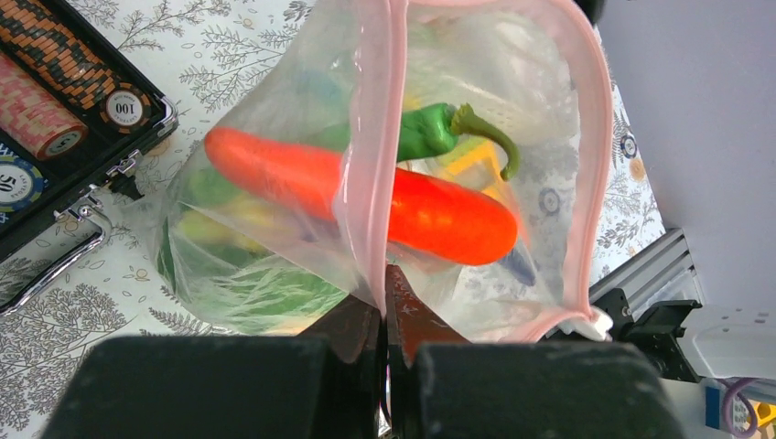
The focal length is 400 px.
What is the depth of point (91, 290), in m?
0.310
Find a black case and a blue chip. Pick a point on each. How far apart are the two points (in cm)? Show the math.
Black case: at (95, 166), depth ~ 29.1 cm
Blue chip: at (23, 182), depth ~ 27.6 cm
Gap across the image ~ 4.2 cm
Depth gap = 29.1 - 27.6 = 1.5 cm
Straight-line distance = sqrt(gap across the image**2 + depth gap**2) = sqrt(4.2**2 + 1.5**2) = 4.5 cm
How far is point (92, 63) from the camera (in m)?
0.293
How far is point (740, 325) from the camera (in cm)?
37.4
